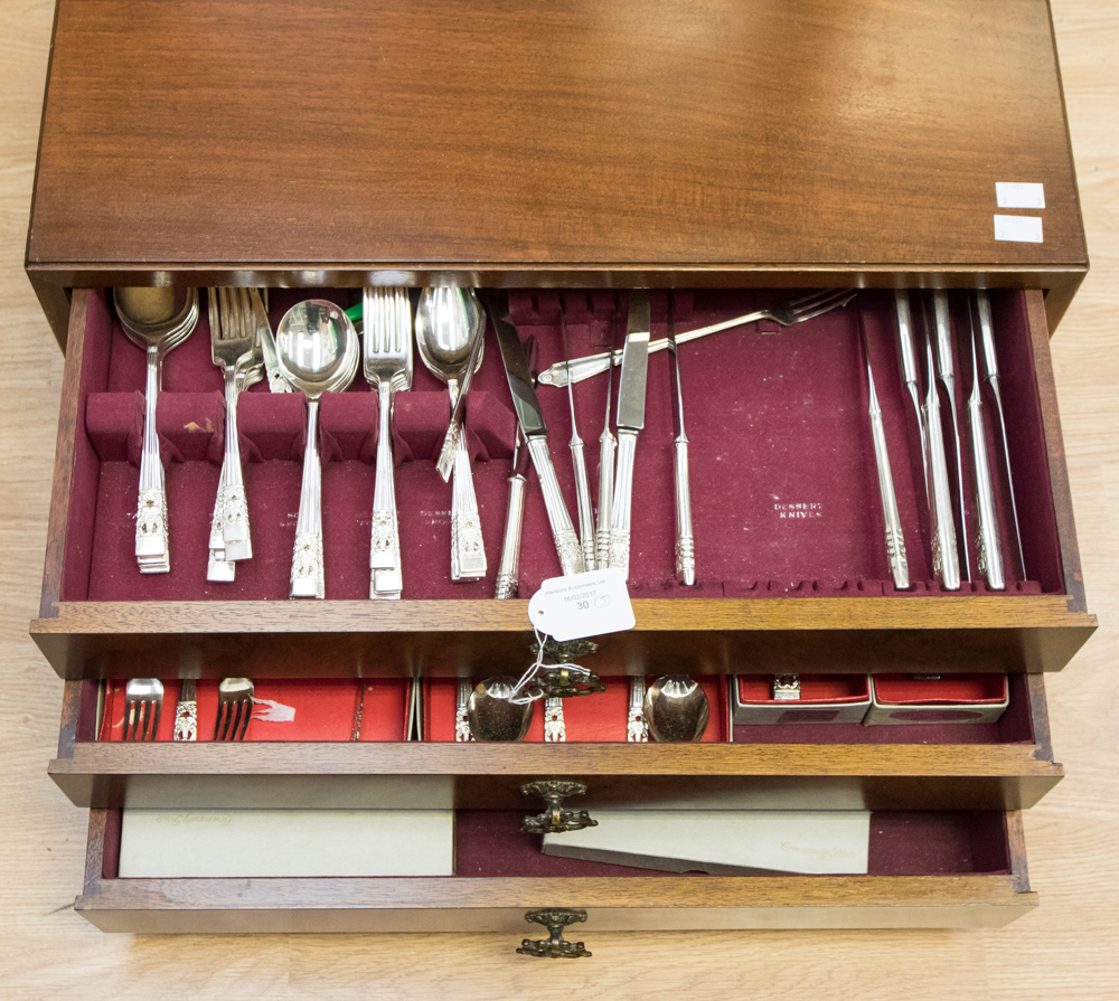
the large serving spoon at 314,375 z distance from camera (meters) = 1.082
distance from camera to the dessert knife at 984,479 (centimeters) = 105.3
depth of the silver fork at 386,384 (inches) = 42.8
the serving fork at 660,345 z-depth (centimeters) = 111.2
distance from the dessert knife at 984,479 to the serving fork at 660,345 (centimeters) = 22.0
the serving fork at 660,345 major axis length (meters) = 0.212
